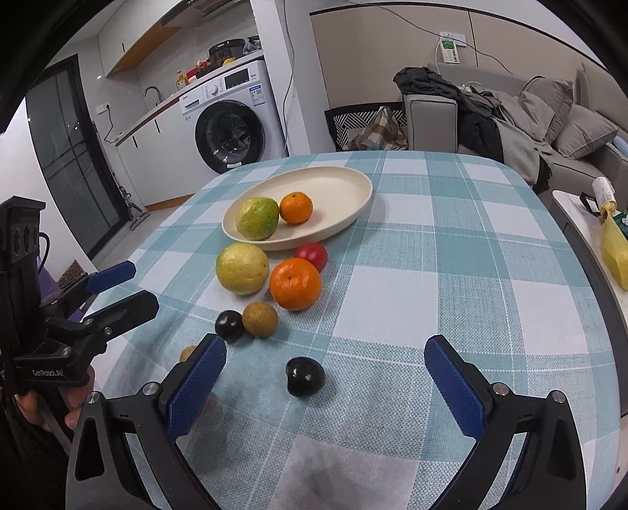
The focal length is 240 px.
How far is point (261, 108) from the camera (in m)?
0.99
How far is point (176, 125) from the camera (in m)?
1.18
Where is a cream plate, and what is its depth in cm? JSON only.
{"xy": [338, 192], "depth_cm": 32.5}
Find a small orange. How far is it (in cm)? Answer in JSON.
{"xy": [295, 285], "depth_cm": 17.7}
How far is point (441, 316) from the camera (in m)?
0.17
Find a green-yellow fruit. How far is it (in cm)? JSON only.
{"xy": [240, 264], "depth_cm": 19.1}
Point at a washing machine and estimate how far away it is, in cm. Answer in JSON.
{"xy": [230, 114], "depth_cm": 102.5}
